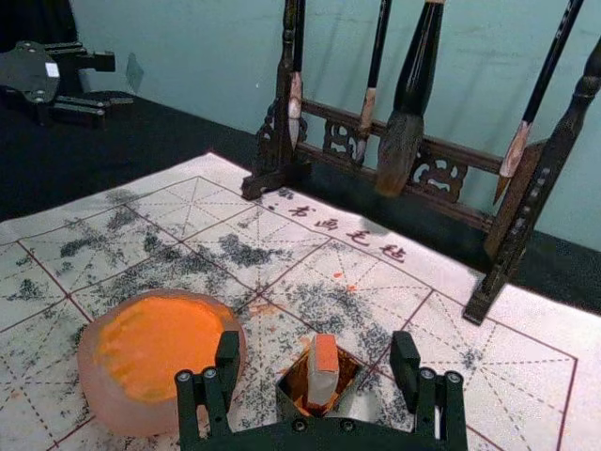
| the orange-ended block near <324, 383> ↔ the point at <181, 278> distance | 18cm |
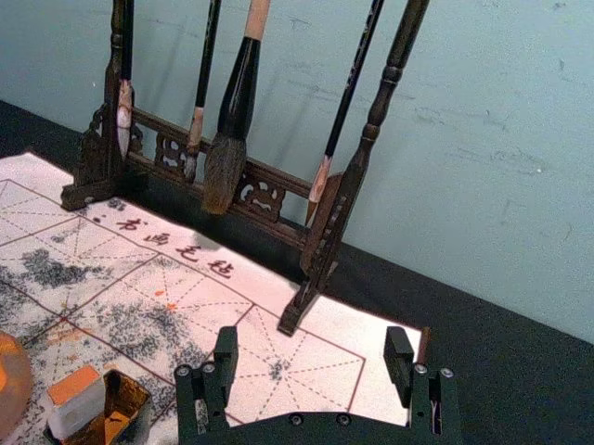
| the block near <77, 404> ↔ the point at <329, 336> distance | 20cm |
